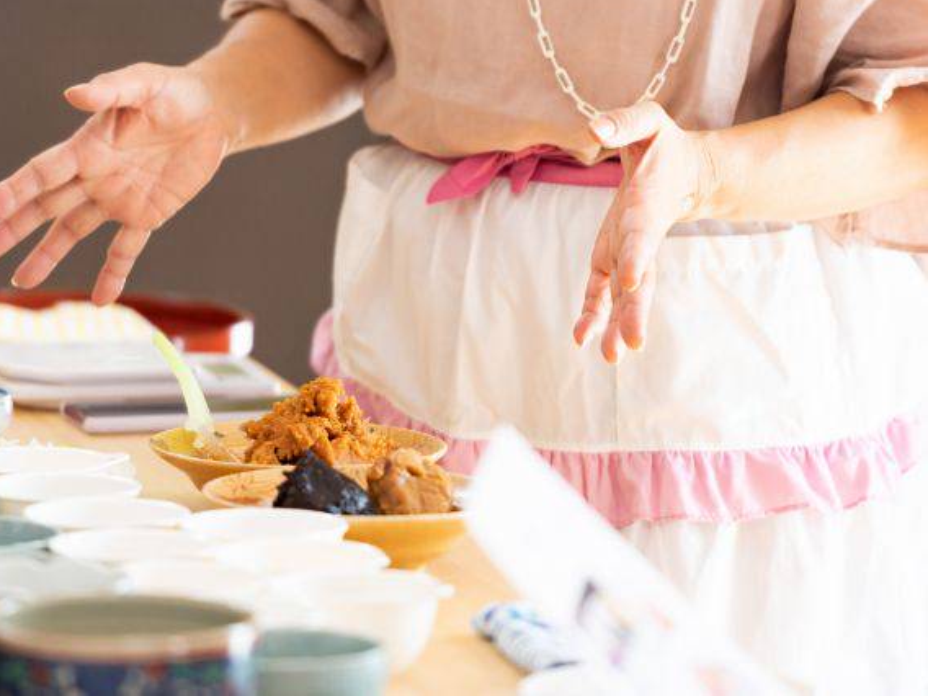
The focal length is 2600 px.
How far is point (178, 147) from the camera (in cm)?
206.9
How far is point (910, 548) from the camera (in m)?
2.024
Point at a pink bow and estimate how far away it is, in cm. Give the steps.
Location: (520, 172)
Edges: (435, 182), (621, 165)
Size in the image = sqrt((621 - 435)^2 + (182 - 165)^2) = 187 px
True size: about 14.9 cm
Distance from the camera = focal length * true size / size in the image = 2600 * 14.9 / 187 = 207.2 cm
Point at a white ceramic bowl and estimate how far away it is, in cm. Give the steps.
Location: (368, 606)
Edges: (276, 593), (435, 616)
Size in the image = sqrt((435 - 276)^2 + (616 - 593)^2) = 161 px
True size: about 8.7 cm
Distance from the camera = focal length * true size / size in the image = 2600 * 8.7 / 161 = 140.5 cm
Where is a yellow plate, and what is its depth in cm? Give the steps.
Location: (239, 445)
Edges: (157, 455), (445, 445)
Size in the image = sqrt((445 - 157)^2 + (455 - 445)^2) = 288 px
True size: about 20.0 cm
Distance from the camera = focal length * true size / size in the image = 2600 * 20.0 / 288 = 180.6 cm
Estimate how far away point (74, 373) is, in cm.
223.7
